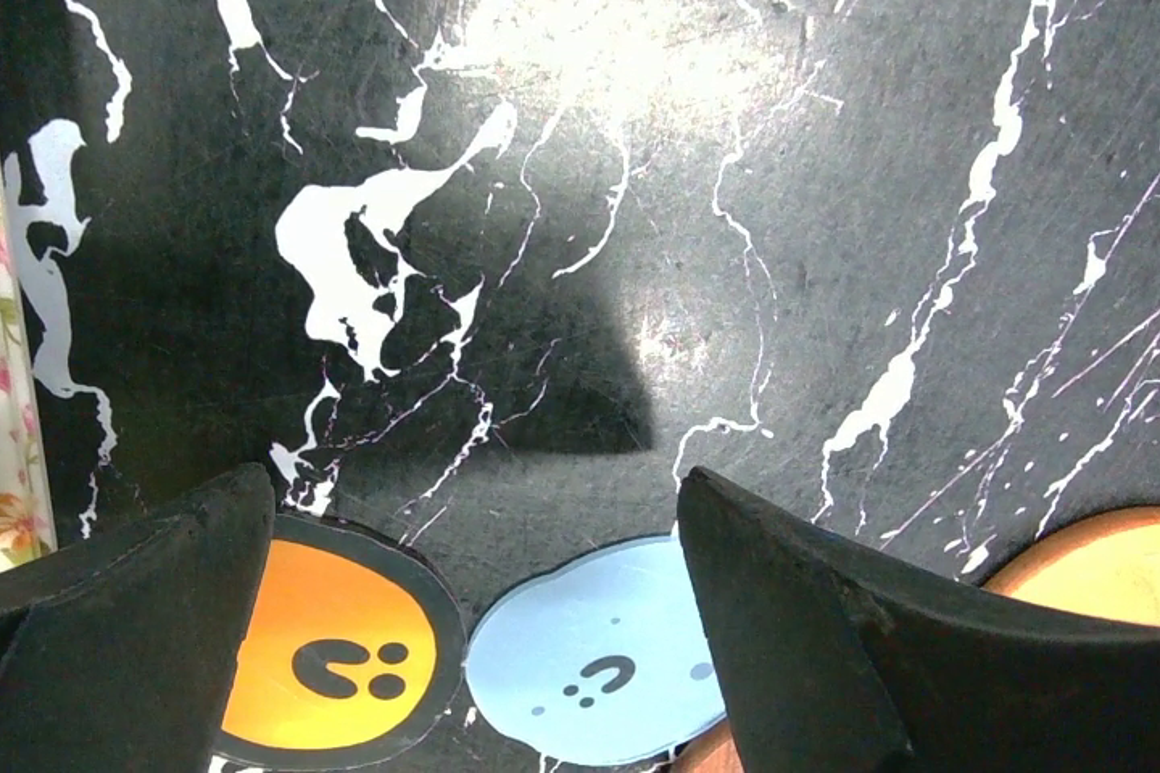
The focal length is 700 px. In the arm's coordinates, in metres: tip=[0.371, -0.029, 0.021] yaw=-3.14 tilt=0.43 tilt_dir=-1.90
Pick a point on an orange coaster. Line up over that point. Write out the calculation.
Orange coaster: at (1101, 570)
Going straight down, the gripper lands at: (468, 460)
Gap right in the picture ≈ 0.175 m
Gap up in the picture ≈ -0.047 m
Picture right, in the arm's axes = (cos(yaw), sin(yaw)) = (cos(-3.14), sin(-3.14)) = (-1.000, -0.002)
Picture up, in the arm's axes = (-sin(yaw), cos(yaw)) = (0.002, -1.000)
Move = gap right × picture right + gap up × picture up = 0.175 × (-1.000, -0.002) + (-0.047) × (0.002, -1.000) = (-0.175, 0.047) m
New position = tip + move = (0.371, -0.029) + (-0.175, 0.047) = (0.196, 0.018) m
Distance to move = √((-0.175)² + 0.047²) = 0.181 m
Lined up already (within 0.02 m)? 0.181 ≥ 0.02, so no
